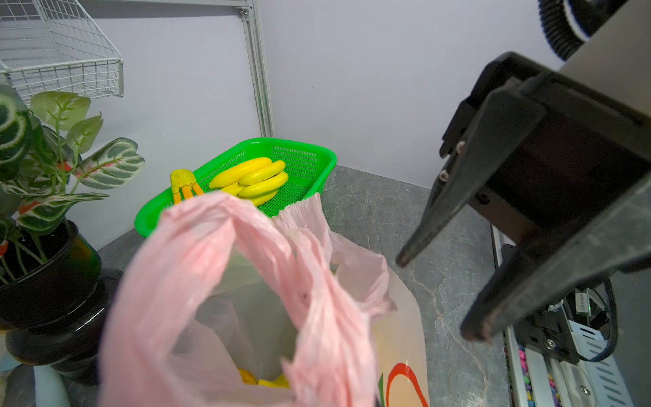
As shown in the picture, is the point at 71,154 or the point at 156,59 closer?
the point at 71,154

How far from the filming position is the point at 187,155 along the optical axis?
60.8 centimetres

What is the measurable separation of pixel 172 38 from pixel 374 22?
46.6cm

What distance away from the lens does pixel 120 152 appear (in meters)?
0.252

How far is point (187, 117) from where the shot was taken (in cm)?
58.2

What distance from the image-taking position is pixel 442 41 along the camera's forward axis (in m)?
0.515

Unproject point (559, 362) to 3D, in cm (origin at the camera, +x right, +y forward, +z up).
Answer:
(31.7, 31.3, -20.8)

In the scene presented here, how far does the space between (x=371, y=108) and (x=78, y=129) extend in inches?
23.45

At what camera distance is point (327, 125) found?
2.432 ft

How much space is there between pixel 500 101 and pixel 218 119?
2.376 ft

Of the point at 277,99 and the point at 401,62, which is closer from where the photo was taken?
the point at 401,62

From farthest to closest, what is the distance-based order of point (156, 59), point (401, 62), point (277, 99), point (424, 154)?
point (277, 99) → point (424, 154) → point (401, 62) → point (156, 59)

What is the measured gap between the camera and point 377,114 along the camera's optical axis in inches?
25.74

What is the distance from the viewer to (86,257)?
23.7cm

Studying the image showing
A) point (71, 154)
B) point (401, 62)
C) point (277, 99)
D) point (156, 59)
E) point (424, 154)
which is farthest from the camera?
point (277, 99)

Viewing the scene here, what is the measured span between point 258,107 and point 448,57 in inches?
22.94

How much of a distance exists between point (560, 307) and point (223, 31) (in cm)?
90.8

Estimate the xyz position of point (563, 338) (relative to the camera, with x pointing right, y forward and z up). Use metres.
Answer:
(0.333, 0.324, -0.184)

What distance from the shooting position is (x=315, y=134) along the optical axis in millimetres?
776

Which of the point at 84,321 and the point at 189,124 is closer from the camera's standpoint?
the point at 84,321

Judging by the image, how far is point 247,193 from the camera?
19.56 inches

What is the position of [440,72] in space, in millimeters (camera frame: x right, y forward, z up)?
(266, 542, 285)

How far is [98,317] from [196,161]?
1.498 ft
